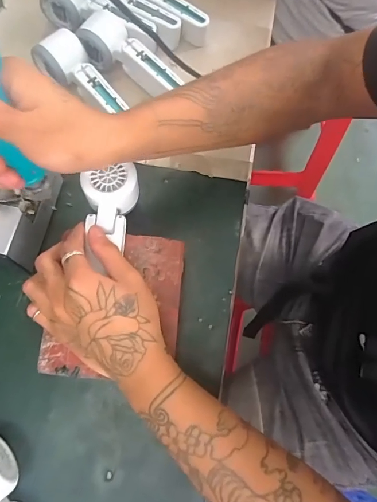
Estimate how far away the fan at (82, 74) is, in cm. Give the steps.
Endpoints: (54, 32), (114, 113)
Real span ≈ 13.0 cm
Span in the image = √((114 − 54)² + (113 − 32)²) = 101 px
Focal length ≈ 370 px
Distance = focal length × real span ÷ span in the image = 370 × 13.0 ÷ 101 = 47.6 cm
